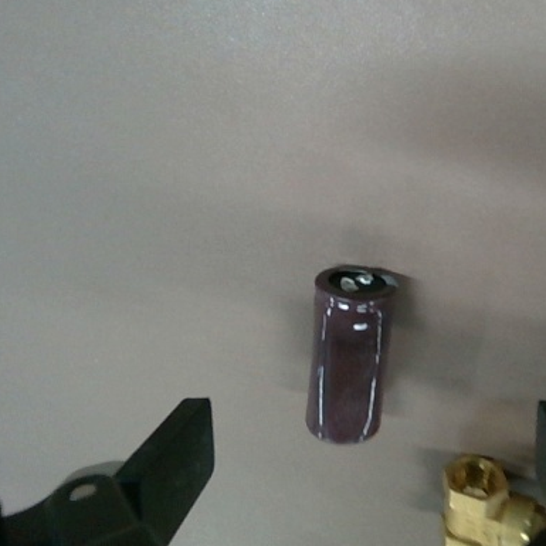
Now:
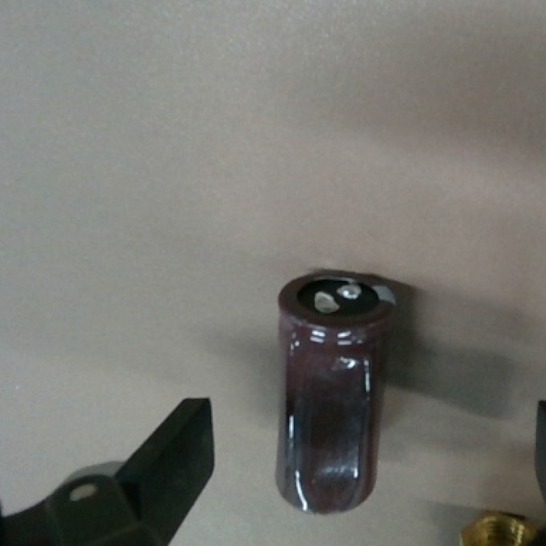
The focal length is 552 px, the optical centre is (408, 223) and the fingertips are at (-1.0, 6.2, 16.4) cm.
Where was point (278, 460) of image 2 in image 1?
[309, 400]
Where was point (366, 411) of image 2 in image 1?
[376, 366]
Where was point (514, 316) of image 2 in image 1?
[483, 298]
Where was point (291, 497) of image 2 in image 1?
[318, 429]
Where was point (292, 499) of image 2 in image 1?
[319, 432]
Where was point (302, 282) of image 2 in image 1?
[331, 272]
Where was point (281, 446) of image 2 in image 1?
[311, 390]
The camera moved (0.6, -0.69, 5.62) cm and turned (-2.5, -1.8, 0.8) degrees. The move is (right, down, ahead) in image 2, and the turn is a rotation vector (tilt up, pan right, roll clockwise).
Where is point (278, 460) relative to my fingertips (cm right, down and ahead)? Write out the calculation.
In image 1: (309, 400)
Lens distortion: small
Corrected for the turn = (309, 400) rotated by (2.5, 1.8, -0.8) degrees = (330, 374)
Parallax in y = 374 - 460 = -86 px
Pixels from centre = 374 - 223 = 151 px
Depth = (focal length * move down - pixels from centre * move ahead) / parallax = (552 * (-0.69) - 151 * 5.62) / (-86) = (-380.88 - 848.62) / (-86) = -1229.5 / (-86) = 14.3 cm
Right of the camera = (x - centre x) * depth / focal length = (278 - 408) * 14.3 / 552 = -3.4 cm
Down from the camera = (y - centre y) * depth / focal length = (460 - 223) * 14.3 / 552 = 6.1 cm
From the fingertips = (right, down, depth) - fingertips = (-3.4, 6.1, 14.3) - (-1.0, 6.2, 16.4) = (-2.4, -0.1, -2.1) cm
Between the fingers? maybe
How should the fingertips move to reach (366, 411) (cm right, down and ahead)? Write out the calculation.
In image 1: (376, 366)
Lens distortion: small
Corrected for the turn = (376, 366) rotated by (2.5, 1.8, -0.8) degrees = (395, 341)
Parallax in y = 341 - 411 = -70 px
Pixels from centre = 341 - 223 = 118 px
Depth = (focal length * move down - pixels from centre * move ahead) / parallax = (552 * (-0.69) - 118 * 5.62) / (-70) = (-380.88 - 663.16) / (-70) = -1044.04 / (-70) = 14.9 cm
Right of the camera = (x - centre x) * depth / focal length = (366 - 408) * 14.9 / 552 = -1.1 cm
Down from the camera = (y - centre y) * depth / focal length = (411 - 223) * 14.9 / 552 = 5.1 cm
From the fingertips = (right, down, depth) - fingertips = (-1.1, 5.1, 14.9) - (-1.0, 6.2, 16.4) = (-0.1, -1.1, -1.5) cm
Between the fingers? maybe
